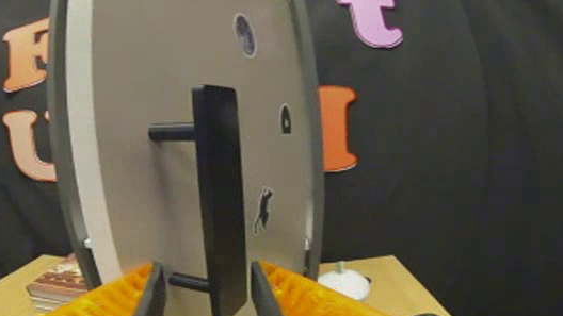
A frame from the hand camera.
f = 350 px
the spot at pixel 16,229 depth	95.0 centimeters
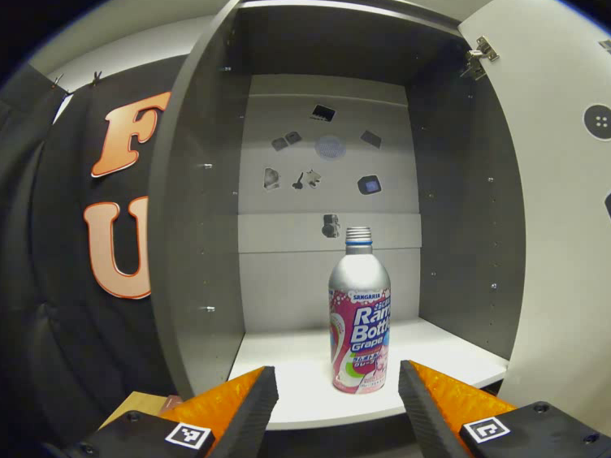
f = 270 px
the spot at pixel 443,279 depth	38.5 centimeters
